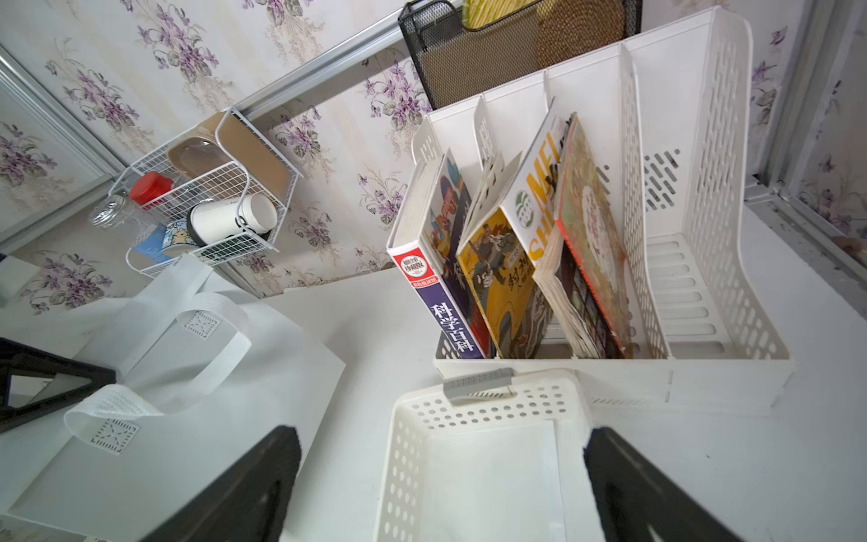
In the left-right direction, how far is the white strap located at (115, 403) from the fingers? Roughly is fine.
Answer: Best guess: 11in left.
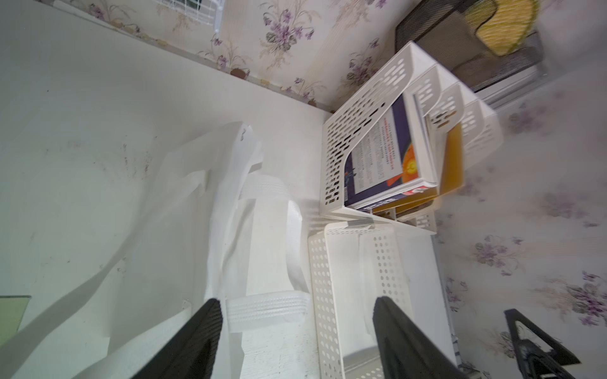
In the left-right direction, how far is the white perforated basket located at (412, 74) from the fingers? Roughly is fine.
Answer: Best guess: 8in right.
